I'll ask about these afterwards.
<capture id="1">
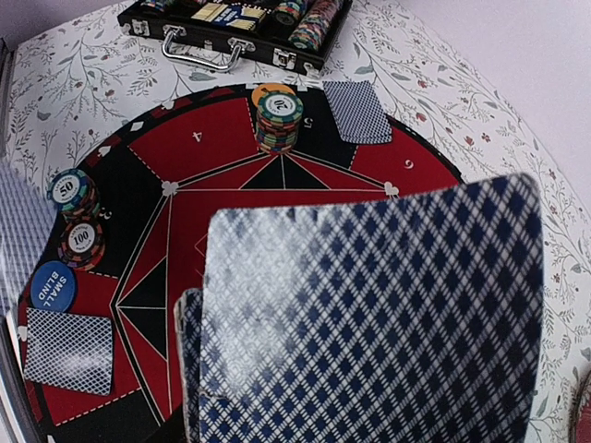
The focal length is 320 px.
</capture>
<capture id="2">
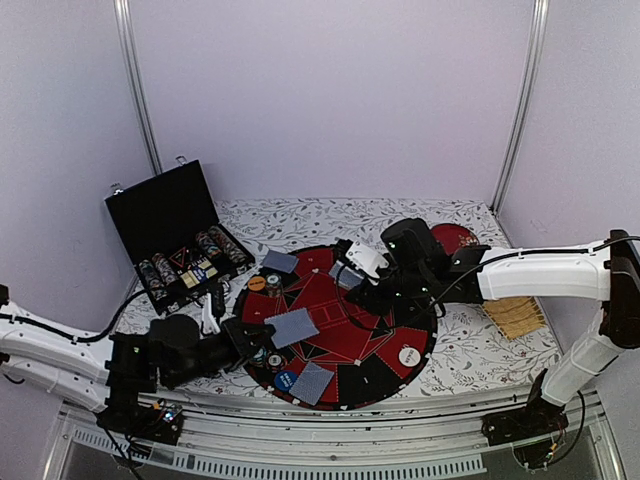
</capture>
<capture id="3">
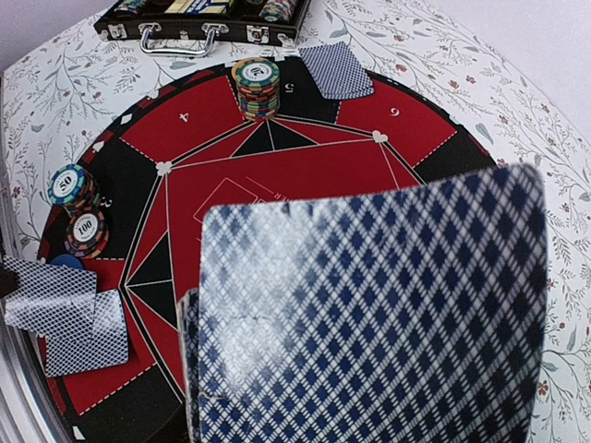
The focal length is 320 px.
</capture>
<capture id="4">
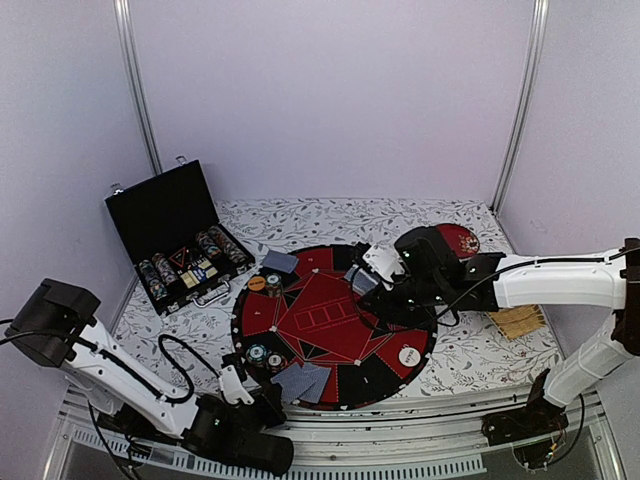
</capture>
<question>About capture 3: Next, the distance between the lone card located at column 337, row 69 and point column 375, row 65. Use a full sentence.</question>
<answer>The Euclidean distance from the lone card located at column 337, row 69 to point column 375, row 65 measures 0.057 metres.</answer>
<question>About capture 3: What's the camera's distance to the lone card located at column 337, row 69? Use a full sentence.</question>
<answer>The camera depth at the lone card located at column 337, row 69 is 0.330 metres.</answer>
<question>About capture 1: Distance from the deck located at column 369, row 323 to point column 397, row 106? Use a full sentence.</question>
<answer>The 3D distance between point column 397, row 106 and the deck located at column 369, row 323 comes to 0.369 metres.</answer>
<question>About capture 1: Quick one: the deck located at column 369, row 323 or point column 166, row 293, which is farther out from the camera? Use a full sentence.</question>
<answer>Measured from the camera, the farther of point column 166, row 293 and the deck located at column 369, row 323 is point column 166, row 293.</answer>
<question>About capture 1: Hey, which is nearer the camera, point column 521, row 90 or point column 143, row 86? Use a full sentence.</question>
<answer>Of point column 521, row 90 and point column 143, row 86, nearest the camera position is point column 143, row 86.</answer>
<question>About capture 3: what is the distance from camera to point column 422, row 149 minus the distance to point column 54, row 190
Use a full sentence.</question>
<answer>The range offset of point column 422, row 149 beyond point column 54, row 190 is 0.082 metres.</answer>
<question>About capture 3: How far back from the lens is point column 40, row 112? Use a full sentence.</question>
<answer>From where the picture was taken, point column 40, row 112 is about 0.295 metres away.</answer>
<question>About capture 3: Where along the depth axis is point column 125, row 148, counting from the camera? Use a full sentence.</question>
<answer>Point column 125, row 148 appears at a camera distance of 0.274 metres.</answer>
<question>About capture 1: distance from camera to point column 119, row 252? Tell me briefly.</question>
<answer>The camera depth at point column 119, row 252 is 0.229 metres.</answer>
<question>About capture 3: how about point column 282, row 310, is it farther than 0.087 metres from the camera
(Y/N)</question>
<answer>N.</answer>
